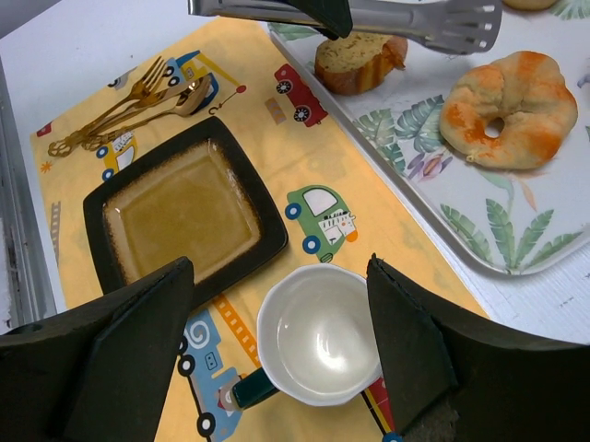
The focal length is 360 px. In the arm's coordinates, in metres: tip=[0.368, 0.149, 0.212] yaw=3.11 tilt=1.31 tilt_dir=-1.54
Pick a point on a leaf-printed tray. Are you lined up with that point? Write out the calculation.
Leaf-printed tray: at (479, 230)
Where the gripper would land if lowered straight down: (319, 314)
Error right in the picture: about 0.134 m
Error up in the picture: about 0.084 m
Picture right, in the arm's axes = (cos(yaw), sin(yaw)) = (cos(3.11), sin(3.11)) = (-1.000, 0.032)
Picture up, in the arm's axes = (-sin(yaw), cos(yaw)) = (-0.032, -1.000)
Move = error right * picture right + error up * picture up = 0.134 * (-1.000, 0.032) + 0.084 * (-0.032, -1.000) = (-0.137, -0.080) m
Target = tip + move = (0.368, 0.149) + (-0.137, -0.080) = (0.231, 0.069) m
Distance to move = sqrt((-0.137)^2 + (-0.080)^2) = 0.159 m
Lined up (within 0.02 m)? 0.159 >= 0.02, so no
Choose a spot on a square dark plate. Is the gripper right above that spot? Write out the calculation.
Square dark plate: at (184, 207)
Where the gripper would land if lowered straight down: (319, 314)
Error right in the picture: about -0.162 m
Error up in the picture: about 0.138 m
Picture right, in the arm's axes = (cos(yaw), sin(yaw)) = (cos(3.11), sin(3.11)) = (-1.000, 0.032)
Picture up, in the arm's axes = (-sin(yaw), cos(yaw)) = (-0.032, -1.000)
Move = error right * picture right + error up * picture up = -0.162 * (-1.000, 0.032) + 0.138 * (-0.032, -1.000) = (0.158, -0.143) m
Target = tip + move = (0.368, 0.149) + (0.158, -0.143) = (0.526, 0.006) m
Distance to move = sqrt(0.158^2 + (-0.143)^2) = 0.213 m
Lined up (within 0.02 m)? 0.213 >= 0.02, so no
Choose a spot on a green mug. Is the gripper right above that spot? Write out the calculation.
Green mug: at (318, 336)
Where the gripper would land if lowered straight down: (319, 314)
Error right in the picture: about -0.003 m
Error up in the picture: about -0.014 m
Picture right, in the arm's axes = (cos(yaw), sin(yaw)) = (cos(3.11), sin(3.11)) = (-1.000, 0.032)
Picture up, in the arm's axes = (-sin(yaw), cos(yaw)) = (-0.032, -1.000)
Move = error right * picture right + error up * picture up = -0.003 * (-1.000, 0.032) + (-0.014) * (-0.032, -1.000) = (0.003, 0.014) m
Target = tip + move = (0.368, 0.149) + (0.003, 0.014) = (0.371, 0.163) m
Distance to move = sqrt(0.003^2 + 0.014^2) = 0.014 m
Lined up (within 0.02 m)? 0.014 < 0.02, so yes
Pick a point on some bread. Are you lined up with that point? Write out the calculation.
Bread: at (510, 110)
Where the gripper would land if lowered straight down: (319, 314)
Error right in the picture: about 0.171 m
Error up in the picture: about 0.184 m
Picture right, in the arm's axes = (cos(yaw), sin(yaw)) = (cos(3.11), sin(3.11)) = (-1.000, 0.032)
Picture up, in the arm's axes = (-sin(yaw), cos(yaw)) = (-0.032, -1.000)
Move = error right * picture right + error up * picture up = 0.171 * (-1.000, 0.032) + 0.184 * (-0.032, -1.000) = (-0.177, -0.179) m
Target = tip + move = (0.368, 0.149) + (-0.177, -0.179) = (0.191, -0.030) m
Distance to move = sqrt((-0.177)^2 + (-0.179)^2) = 0.252 m
Lined up (within 0.02 m)? 0.252 >= 0.02, so no
